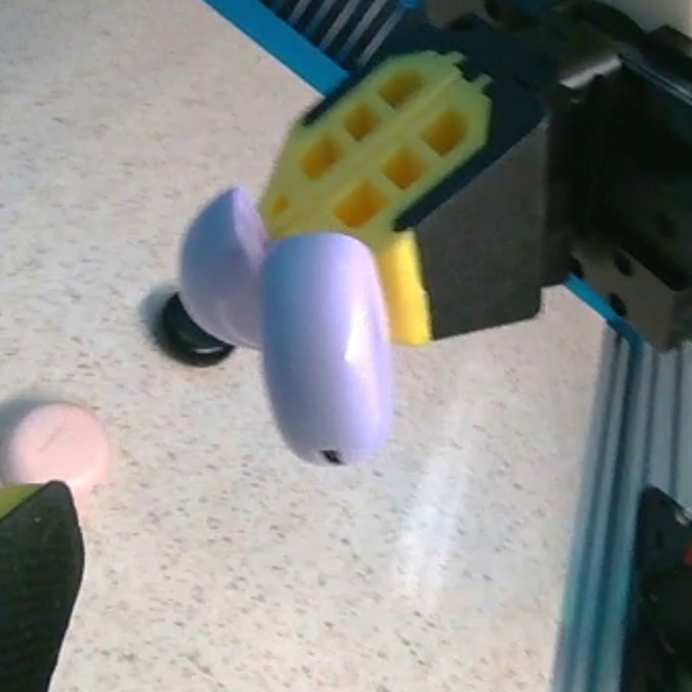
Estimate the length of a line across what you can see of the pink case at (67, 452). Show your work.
True size ≈ 5.0 cm
Endpoints: (5, 430), (108, 467)
Apparent size = sqrt((108 - 5)^2 + (467 - 430)^2) = 109 px
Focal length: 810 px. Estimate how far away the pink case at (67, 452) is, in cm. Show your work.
Distance = focal length * true size / apparent size = 810 * 5.0 / 109 = 37.2 cm
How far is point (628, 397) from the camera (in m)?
0.686
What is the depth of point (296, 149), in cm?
18.3
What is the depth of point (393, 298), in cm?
16.5
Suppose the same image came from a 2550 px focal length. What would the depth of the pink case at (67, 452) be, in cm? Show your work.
Distance = focal length * true size / apparent size = 2550 * 5.0 / 109 = 117.0 cm
